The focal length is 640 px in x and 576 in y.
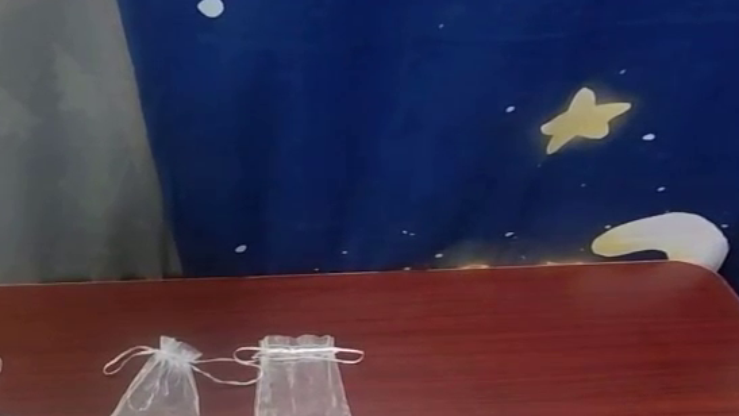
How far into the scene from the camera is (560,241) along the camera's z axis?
2.441 ft

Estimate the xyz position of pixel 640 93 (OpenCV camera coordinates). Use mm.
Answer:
(226, -104, 622)

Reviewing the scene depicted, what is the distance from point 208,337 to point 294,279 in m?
0.13

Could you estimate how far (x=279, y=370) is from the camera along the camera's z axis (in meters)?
0.58

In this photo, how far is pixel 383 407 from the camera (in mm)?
591

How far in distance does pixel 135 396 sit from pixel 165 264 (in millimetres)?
201

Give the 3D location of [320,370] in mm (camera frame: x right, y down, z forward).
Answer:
(-45, 169, 589)

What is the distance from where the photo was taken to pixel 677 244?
0.77 metres

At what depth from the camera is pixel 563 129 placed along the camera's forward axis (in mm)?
626

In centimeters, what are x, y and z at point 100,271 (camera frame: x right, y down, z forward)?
(-29.2, 7.4, 65.6)

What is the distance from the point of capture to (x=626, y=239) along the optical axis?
2.484ft

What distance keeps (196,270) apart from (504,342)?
33.7cm

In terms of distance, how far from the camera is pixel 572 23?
55.5 cm

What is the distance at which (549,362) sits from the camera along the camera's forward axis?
66.1 centimetres

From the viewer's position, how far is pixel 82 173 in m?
0.58
